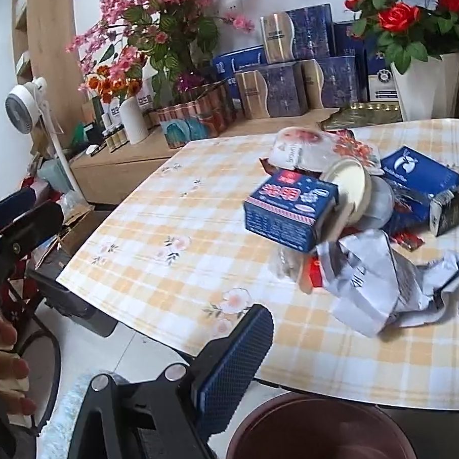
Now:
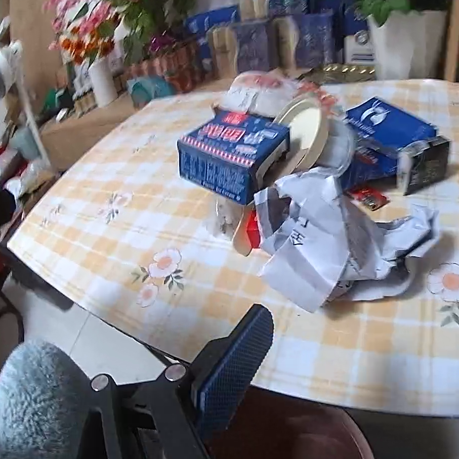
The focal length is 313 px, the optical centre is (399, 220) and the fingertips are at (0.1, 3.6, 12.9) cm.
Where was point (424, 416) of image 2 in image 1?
[456, 411]
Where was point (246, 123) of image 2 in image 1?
[299, 182]
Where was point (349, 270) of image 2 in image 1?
[398, 304]
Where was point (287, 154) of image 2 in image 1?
[336, 207]
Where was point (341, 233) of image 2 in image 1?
[393, 278]
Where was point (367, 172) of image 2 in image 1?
[405, 220]
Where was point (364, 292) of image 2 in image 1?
[409, 320]
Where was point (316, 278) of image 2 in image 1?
[373, 312]
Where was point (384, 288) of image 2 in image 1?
[424, 316]
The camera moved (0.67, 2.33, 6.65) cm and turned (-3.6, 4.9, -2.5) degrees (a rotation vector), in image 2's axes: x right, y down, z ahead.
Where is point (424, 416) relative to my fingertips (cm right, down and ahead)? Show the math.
Match in image 1: (456, 411)
Lens distortion: too large to triangulate
Depth ≈ 17.0 cm
Right of the camera ≈ 1.6 cm
Down from the camera ≈ 12.4 cm
From the fingertips = (right, down, depth) - fingertips = (1.6, 12.4, 17.0) - (0.1, 3.6, 12.9) = (1.5, 8.8, 4.1) cm
Would closing now pinch that exact spot? no
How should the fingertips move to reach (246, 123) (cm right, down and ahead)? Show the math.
Match in image 1: (299, 182)
Lens distortion: too large to triangulate
Depth ≈ 26.9 cm
Right of the camera ≈ -15.0 cm
Down from the camera ≈ -9.6 cm
From the fingertips = (right, down, depth) - fingertips = (-15.0, -9.6, 26.9) - (0.1, 3.6, 12.9) = (-15.1, -13.2, 14.0) cm
Would closing now pinch that exact spot? no
